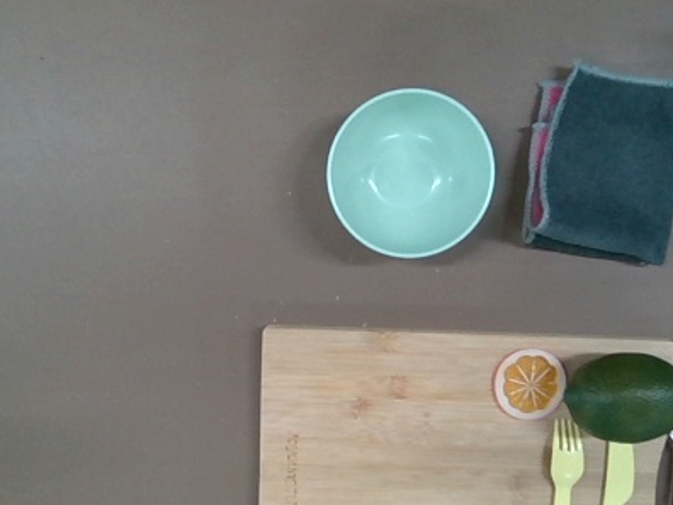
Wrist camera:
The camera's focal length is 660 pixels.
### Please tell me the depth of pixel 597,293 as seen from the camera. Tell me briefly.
Around 535 mm.

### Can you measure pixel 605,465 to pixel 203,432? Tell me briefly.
About 331 mm, straight-line.

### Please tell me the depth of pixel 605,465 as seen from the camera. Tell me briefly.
Roughly 527 mm.

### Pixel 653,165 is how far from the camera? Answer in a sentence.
It's 513 mm away.

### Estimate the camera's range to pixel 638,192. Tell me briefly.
Roughly 511 mm from the viewpoint.

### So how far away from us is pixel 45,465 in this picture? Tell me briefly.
545 mm or so.

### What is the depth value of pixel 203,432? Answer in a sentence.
I'd estimate 543 mm.

